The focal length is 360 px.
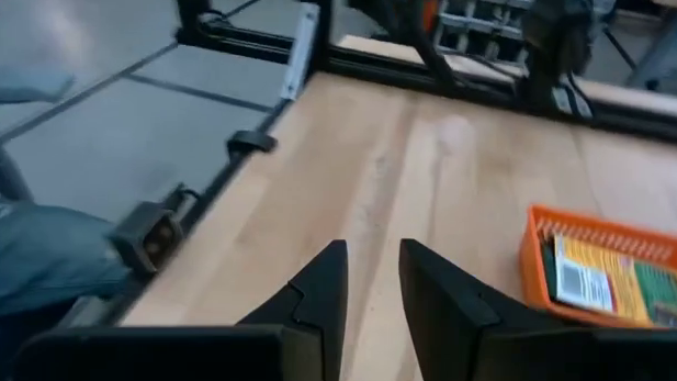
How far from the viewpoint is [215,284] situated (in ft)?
1.023

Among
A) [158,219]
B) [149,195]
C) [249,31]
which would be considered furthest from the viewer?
[149,195]

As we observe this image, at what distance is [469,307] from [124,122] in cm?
211.5

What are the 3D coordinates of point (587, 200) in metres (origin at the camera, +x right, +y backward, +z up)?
(0.307, -0.434, -0.012)

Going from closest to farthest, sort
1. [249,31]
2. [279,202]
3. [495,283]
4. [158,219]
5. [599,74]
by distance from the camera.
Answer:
[158,219] → [495,283] → [279,202] → [249,31] → [599,74]

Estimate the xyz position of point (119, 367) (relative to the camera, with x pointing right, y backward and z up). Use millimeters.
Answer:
(-22, -36, -18)

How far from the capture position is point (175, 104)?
1970mm

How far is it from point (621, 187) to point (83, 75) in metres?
2.599

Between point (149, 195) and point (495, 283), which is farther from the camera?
point (149, 195)

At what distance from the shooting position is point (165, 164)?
160.1cm

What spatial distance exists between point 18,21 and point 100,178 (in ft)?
6.573

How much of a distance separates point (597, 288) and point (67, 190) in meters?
1.761

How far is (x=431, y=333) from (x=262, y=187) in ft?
1.139

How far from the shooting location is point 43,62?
215.8cm

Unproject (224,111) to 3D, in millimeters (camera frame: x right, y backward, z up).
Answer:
(-627, -1948, 433)

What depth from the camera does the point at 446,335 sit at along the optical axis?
2.77 inches

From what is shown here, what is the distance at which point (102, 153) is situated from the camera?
162.4 cm

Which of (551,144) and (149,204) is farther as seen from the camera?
(551,144)

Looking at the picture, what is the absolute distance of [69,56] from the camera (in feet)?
7.380

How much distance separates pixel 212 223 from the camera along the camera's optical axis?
14.25 inches

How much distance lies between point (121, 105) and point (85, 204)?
761mm

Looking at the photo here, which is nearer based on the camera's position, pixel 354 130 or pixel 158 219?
pixel 158 219

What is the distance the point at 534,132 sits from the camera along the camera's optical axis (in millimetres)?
539
